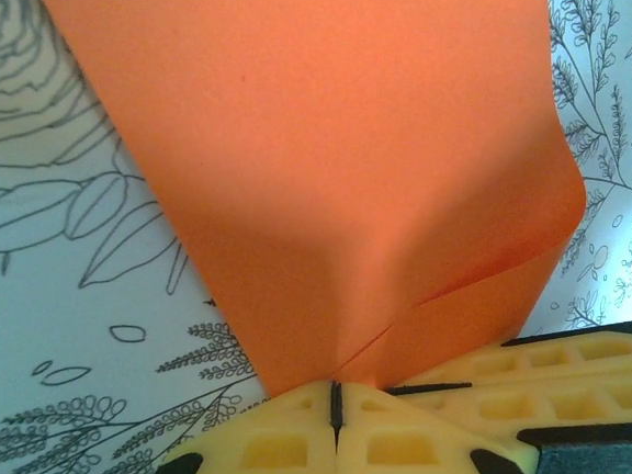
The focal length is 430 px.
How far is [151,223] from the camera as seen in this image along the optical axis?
6.5cm

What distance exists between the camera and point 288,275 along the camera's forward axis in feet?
0.262

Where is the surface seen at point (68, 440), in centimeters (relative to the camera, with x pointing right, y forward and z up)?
(-3.9, 6.7, -3.2)

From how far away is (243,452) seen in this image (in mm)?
68

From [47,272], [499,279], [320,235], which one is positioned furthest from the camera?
[499,279]

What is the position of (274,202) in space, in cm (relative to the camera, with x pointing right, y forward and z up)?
(-0.7, 7.4, 0.6)

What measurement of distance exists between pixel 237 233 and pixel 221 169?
1.1 cm

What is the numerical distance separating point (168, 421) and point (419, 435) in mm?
44

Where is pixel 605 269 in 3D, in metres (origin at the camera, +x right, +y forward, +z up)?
(0.105, 0.151, -0.012)

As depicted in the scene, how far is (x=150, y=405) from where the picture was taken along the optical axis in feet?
0.239

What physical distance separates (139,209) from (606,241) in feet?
0.499

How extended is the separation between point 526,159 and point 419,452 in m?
0.075

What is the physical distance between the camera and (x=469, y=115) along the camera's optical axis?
3.66 inches

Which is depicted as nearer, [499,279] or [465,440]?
[465,440]

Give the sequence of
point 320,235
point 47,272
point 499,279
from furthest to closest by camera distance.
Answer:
point 499,279
point 320,235
point 47,272

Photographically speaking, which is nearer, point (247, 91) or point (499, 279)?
point (247, 91)

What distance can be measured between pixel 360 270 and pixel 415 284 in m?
0.018

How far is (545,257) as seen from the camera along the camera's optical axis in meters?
0.120

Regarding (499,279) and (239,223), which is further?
(499,279)

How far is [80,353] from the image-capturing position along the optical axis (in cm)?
6.5

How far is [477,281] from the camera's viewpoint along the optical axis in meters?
0.108

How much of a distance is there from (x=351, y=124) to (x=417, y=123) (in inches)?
0.64

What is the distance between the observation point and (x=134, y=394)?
0.071m
